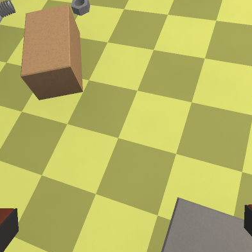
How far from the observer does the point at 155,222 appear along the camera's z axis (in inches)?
6.81

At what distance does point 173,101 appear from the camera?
0.21m

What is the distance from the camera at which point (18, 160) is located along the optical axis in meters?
0.21

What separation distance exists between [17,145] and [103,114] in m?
0.07

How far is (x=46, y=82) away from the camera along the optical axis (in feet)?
0.70

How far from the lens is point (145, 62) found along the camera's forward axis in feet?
0.77

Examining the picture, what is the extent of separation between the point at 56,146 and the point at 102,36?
0.371 feet

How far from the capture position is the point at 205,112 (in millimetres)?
204

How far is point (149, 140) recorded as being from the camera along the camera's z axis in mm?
200

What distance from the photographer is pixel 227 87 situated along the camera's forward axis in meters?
0.21

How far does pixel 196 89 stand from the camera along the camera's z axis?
0.701 ft

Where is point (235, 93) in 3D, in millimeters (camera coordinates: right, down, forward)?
(82, -24, 207)

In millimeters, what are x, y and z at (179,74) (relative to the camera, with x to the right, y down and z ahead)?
(43, -41, 223)

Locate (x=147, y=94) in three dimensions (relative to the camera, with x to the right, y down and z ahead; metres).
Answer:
(0.017, -0.025, 0.218)
